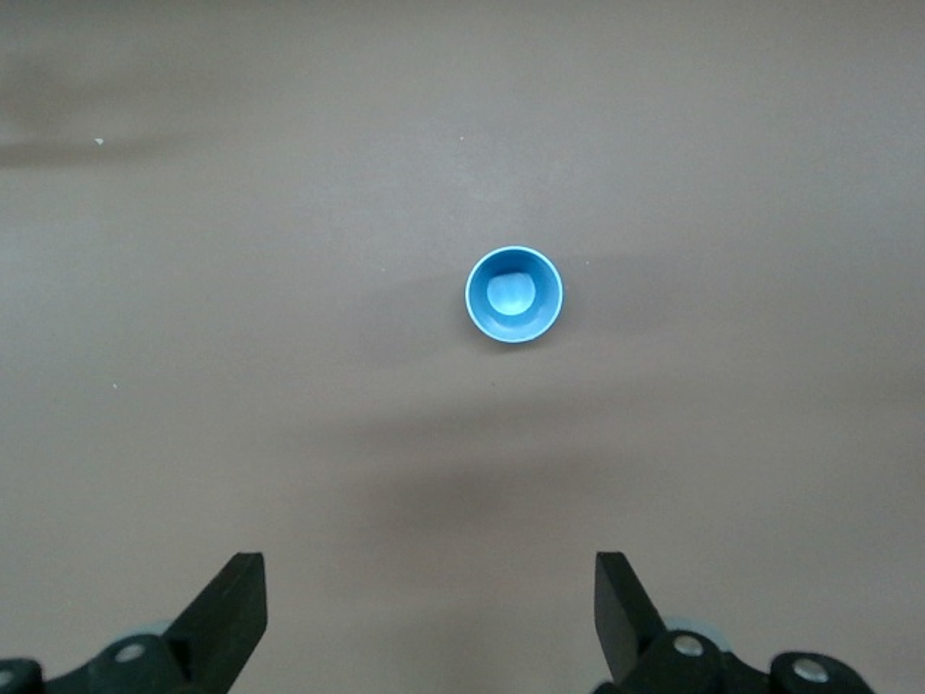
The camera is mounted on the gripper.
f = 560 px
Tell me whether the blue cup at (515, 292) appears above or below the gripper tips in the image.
above
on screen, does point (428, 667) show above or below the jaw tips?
below
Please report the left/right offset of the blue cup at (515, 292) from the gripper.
right by 2.3 inches
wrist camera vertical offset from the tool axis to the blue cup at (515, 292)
up by 3.4 inches
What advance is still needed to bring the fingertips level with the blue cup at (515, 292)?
about 16.2 inches
